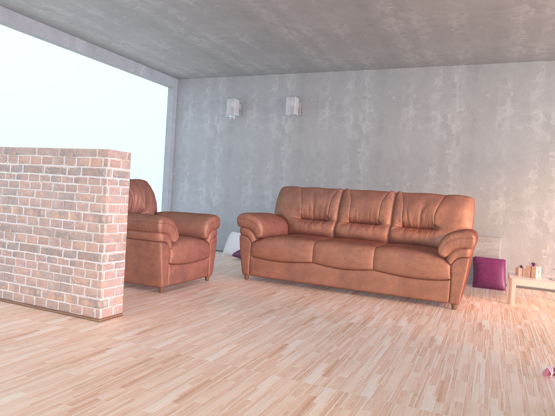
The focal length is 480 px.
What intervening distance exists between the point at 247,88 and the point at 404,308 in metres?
3.98

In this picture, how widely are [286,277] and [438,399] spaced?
2.50 m

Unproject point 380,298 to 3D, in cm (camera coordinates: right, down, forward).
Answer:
(91, 79, 422)

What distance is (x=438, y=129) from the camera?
562cm

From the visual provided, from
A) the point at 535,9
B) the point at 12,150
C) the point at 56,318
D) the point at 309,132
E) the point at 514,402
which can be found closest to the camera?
the point at 514,402

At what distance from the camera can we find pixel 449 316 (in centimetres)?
369

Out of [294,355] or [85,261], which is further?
[85,261]

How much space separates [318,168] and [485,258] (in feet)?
7.40

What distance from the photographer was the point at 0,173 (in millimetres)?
3304

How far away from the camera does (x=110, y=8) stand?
4.44 meters

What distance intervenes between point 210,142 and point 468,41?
3635mm

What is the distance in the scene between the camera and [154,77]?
6.64 meters

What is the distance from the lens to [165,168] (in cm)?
710

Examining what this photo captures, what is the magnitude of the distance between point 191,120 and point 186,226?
299cm

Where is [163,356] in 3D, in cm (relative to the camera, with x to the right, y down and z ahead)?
(-57, 74, 240)

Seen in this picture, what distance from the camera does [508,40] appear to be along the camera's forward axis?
15.2 feet

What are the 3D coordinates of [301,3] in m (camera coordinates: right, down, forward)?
(0.20, -1.72, 4.05)

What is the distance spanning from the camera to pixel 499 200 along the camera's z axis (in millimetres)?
5354

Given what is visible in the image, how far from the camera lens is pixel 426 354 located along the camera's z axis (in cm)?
270

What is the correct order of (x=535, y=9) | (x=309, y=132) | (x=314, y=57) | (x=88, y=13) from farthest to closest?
1. (x=309, y=132)
2. (x=314, y=57)
3. (x=88, y=13)
4. (x=535, y=9)

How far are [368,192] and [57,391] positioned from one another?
3.72m

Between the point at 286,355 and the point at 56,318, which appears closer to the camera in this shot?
the point at 286,355

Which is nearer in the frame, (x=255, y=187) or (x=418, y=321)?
(x=418, y=321)
